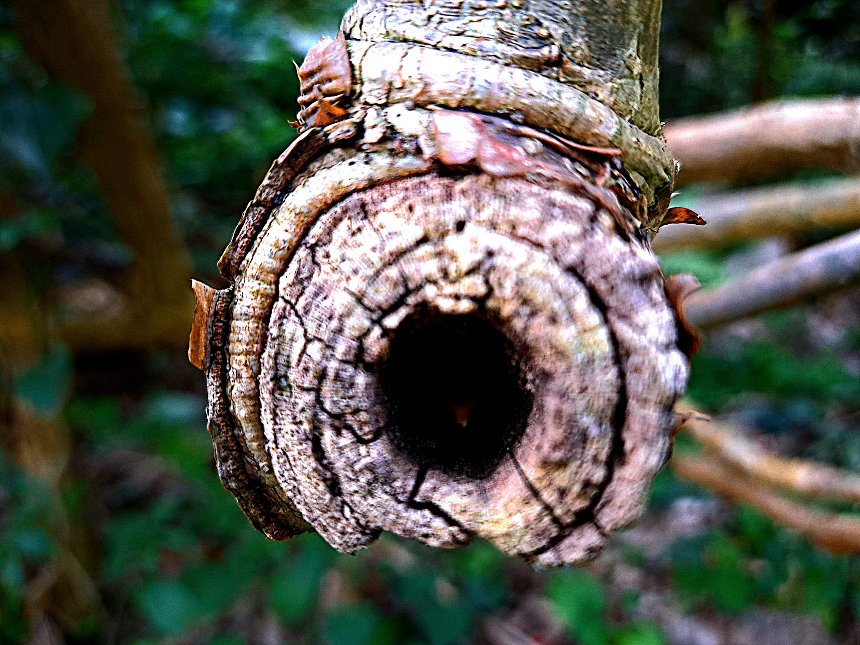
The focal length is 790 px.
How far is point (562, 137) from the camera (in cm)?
11.1
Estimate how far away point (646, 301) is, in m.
0.10
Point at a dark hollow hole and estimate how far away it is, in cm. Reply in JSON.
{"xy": [454, 393], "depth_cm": 12.9}
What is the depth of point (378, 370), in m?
0.11
